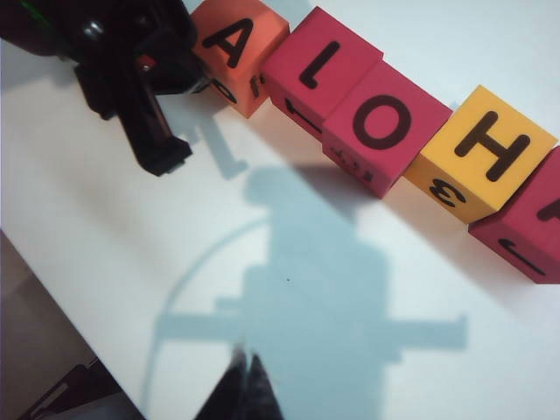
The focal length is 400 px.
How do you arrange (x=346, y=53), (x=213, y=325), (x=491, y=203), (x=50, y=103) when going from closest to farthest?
(x=491, y=203) → (x=346, y=53) → (x=213, y=325) → (x=50, y=103)

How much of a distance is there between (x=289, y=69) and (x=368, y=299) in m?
0.148

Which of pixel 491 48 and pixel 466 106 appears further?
pixel 491 48

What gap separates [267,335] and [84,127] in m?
0.200

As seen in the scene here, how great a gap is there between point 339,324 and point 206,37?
7.59 inches

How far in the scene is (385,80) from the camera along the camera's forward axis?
0.223 meters

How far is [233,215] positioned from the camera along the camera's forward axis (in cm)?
27.0

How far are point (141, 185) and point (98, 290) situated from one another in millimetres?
77

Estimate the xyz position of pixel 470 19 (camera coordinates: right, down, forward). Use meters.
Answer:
(0.128, -0.131, 0.276)

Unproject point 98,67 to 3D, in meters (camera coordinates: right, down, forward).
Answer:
(-0.069, -0.052, 0.148)

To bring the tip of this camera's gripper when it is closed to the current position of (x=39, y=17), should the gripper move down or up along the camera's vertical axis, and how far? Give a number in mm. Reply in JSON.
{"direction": "up", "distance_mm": 102}

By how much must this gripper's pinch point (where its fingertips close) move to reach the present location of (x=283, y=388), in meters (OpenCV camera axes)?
(0.008, 0.074, 0.151)

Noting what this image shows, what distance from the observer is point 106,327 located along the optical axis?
10.47 inches

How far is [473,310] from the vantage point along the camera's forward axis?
24.3 cm

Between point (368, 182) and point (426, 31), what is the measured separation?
0.120 meters

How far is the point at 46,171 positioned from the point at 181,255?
121mm

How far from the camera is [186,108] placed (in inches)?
11.32

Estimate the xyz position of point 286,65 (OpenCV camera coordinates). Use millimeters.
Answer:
(1, -83, 232)

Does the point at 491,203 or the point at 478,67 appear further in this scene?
the point at 478,67

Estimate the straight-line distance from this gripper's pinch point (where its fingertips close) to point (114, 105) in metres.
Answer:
0.103

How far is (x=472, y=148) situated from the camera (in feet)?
0.697

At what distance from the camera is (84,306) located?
270mm

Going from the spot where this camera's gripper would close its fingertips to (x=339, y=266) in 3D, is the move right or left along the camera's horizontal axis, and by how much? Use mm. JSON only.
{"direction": "right", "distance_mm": 44}

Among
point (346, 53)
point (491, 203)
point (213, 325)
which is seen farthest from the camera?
point (213, 325)

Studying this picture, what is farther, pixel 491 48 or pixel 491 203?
pixel 491 48

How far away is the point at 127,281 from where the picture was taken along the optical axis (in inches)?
10.63

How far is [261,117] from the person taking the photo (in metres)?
0.280
